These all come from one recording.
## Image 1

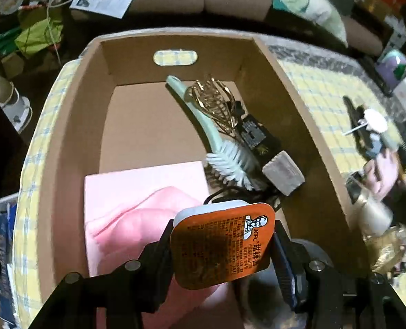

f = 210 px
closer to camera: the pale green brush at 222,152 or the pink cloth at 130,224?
the pink cloth
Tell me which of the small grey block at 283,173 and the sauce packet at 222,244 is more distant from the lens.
the small grey block
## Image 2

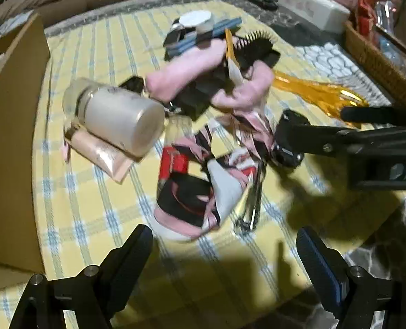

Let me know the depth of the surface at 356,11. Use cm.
29.2 centimeters
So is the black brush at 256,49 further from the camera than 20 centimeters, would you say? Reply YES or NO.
YES
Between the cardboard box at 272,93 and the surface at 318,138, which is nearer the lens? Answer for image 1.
the surface at 318,138
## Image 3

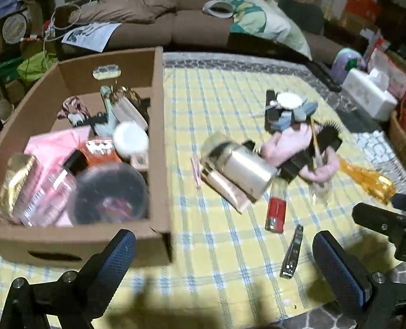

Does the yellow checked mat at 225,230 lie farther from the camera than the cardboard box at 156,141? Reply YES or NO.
YES
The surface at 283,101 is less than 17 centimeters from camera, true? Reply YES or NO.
NO
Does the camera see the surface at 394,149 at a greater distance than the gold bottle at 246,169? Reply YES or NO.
YES
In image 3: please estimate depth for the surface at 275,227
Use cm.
23.4 centimeters
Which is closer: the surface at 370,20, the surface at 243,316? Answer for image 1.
the surface at 243,316
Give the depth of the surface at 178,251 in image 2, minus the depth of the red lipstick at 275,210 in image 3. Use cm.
-10.9 centimeters
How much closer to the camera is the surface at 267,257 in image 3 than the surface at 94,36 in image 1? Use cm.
53.5 centimeters
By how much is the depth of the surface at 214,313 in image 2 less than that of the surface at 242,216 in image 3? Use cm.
13.3 centimeters
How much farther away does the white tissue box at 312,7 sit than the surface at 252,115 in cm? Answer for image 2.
16.0 centimeters
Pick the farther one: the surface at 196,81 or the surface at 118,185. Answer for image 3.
the surface at 196,81
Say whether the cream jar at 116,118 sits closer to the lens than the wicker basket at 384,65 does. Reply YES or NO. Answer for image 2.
YES
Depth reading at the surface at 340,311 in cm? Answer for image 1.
4.4 centimeters
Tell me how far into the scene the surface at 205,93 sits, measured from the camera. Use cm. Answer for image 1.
27.0 centimeters
